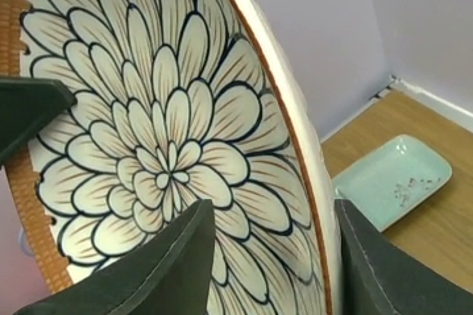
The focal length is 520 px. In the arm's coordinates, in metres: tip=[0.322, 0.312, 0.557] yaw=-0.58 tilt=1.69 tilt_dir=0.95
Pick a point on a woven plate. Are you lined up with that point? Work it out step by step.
Woven plate: pixel (117, 1)
Where the gripper would land if it went straight down: (291, 251)
Gap right in the image ≈ -0.051 m
Gap up in the image ≈ 0.086 m
Image right, in the arm's axes = (cos(yaw), sin(yaw)) = (cos(-0.58), sin(-0.58)) = (0.836, -0.548)
Image up, in the arm's axes = (-sin(yaw), cos(yaw)) = (0.548, 0.836)
Move = gap right × image right + gap up × image up = -0.051 × (0.836, -0.548) + 0.086 × (0.548, 0.836) = (0.004, 0.100) m
Goal = tip + move = (0.322, 0.312) + (0.004, 0.100) = (0.326, 0.412) m
Length of the move = √(0.004² + 0.100²) = 0.100 m
Lined up (within 0.02 m)? 0.100 ≥ 0.02, so no
